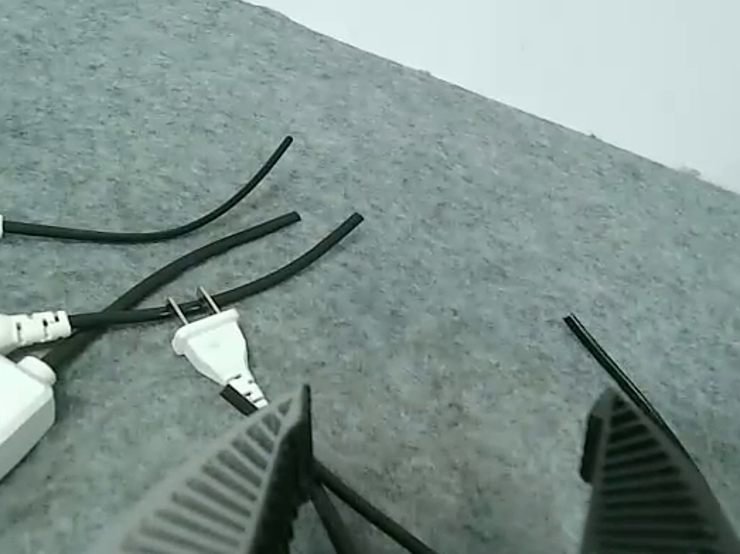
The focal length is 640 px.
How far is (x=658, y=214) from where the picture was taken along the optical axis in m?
0.33

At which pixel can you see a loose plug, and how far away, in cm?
(218, 354), 19.3 cm

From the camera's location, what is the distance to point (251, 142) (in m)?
0.27

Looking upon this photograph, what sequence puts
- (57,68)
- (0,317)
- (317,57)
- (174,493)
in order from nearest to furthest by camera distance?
1. (174,493)
2. (0,317)
3. (57,68)
4. (317,57)

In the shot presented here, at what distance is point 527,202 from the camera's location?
0.30 metres

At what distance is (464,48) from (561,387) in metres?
0.23

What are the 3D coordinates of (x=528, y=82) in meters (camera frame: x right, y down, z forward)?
(0.093, -0.114, 0.379)

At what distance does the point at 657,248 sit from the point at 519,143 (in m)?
0.09

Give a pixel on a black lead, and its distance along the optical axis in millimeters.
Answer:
(409,549), 177 millimeters

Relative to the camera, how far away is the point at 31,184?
21.8cm

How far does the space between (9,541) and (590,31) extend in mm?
357

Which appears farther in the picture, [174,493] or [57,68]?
[57,68]

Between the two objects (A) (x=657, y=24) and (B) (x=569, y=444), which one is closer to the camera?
(B) (x=569, y=444)

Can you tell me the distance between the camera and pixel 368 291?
0.770ft

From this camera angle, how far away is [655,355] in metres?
0.26

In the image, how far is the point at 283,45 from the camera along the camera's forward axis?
0.32 m

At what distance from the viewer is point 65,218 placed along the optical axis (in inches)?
8.42

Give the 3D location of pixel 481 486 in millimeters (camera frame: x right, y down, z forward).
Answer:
(35, 66, 198)

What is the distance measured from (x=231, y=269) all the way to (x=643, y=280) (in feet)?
0.60
